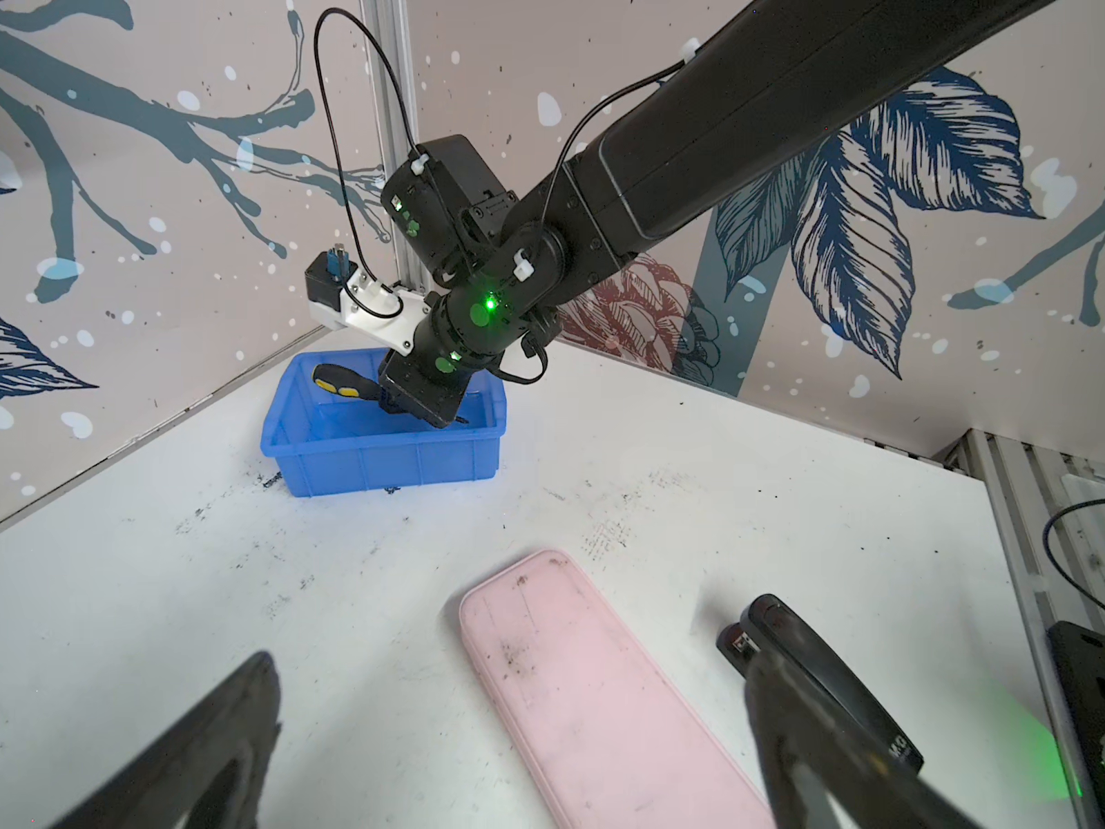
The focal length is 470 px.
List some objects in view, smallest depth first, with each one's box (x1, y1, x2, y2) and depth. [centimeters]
- pink plastic tray: [459, 551, 774, 829], 25.0 cm
- blue plastic bin: [260, 349, 507, 497], 37.9 cm

